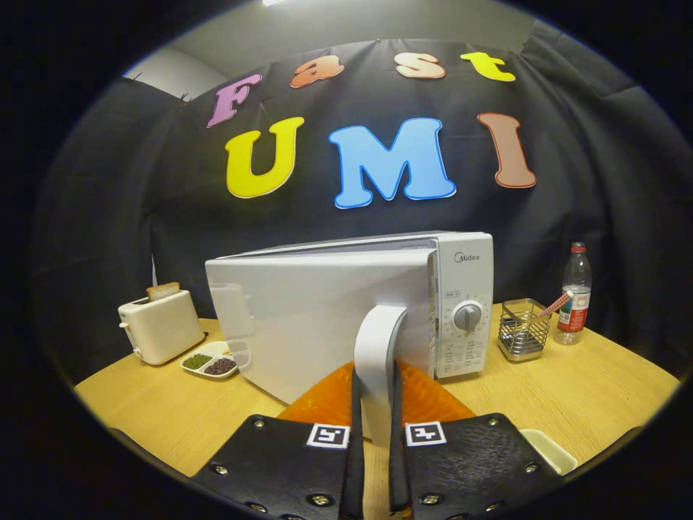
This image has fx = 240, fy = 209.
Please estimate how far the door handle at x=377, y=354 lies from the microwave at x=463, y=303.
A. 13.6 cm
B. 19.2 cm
B
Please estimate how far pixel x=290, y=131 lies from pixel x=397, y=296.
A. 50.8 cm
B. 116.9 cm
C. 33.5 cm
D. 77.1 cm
D
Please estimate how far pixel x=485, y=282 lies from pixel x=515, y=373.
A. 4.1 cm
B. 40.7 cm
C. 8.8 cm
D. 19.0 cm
D
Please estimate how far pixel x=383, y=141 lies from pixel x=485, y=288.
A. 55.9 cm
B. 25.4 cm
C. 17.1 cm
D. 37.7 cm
A
